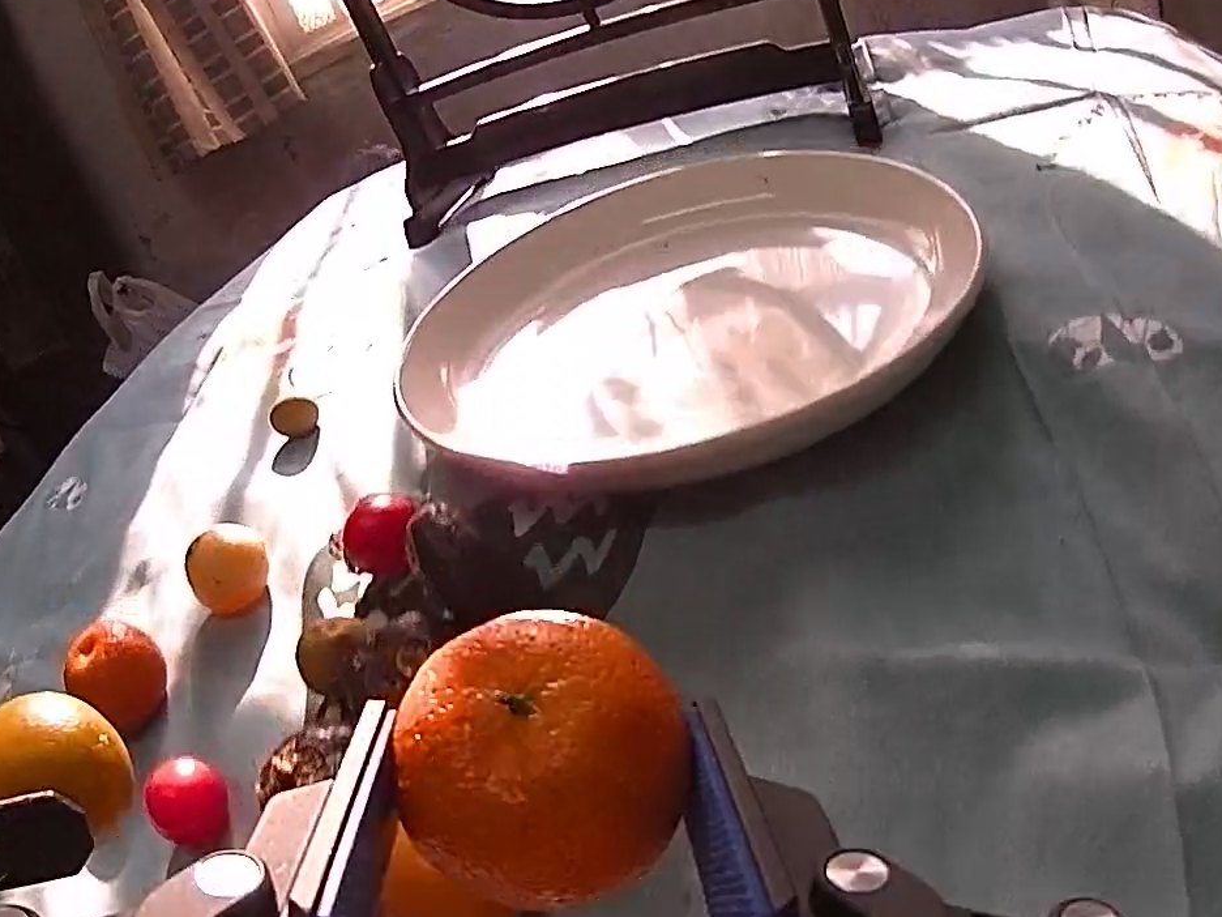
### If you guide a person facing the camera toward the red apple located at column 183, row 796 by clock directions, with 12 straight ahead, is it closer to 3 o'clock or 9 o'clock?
3 o'clock

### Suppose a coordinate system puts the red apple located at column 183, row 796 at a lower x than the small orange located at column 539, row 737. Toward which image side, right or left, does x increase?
right

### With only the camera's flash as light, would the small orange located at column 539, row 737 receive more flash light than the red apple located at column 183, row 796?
yes

